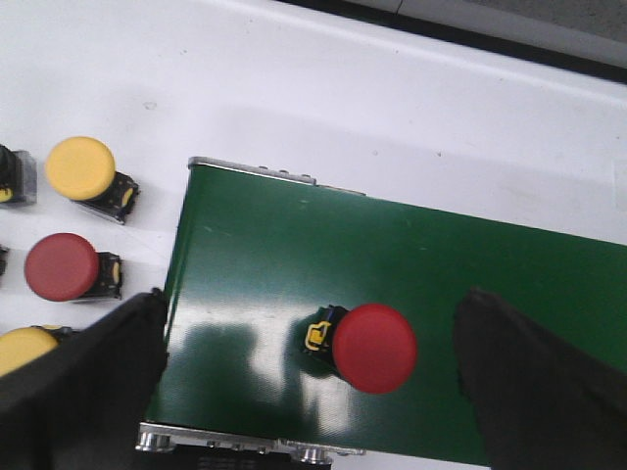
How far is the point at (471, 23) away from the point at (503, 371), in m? 0.381 meters
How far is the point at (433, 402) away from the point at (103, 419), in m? 0.234 meters
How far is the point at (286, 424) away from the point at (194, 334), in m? 0.072 meters
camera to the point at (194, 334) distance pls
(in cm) 27.3 centimeters
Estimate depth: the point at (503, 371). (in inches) 3.9 inches
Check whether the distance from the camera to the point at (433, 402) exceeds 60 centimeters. no
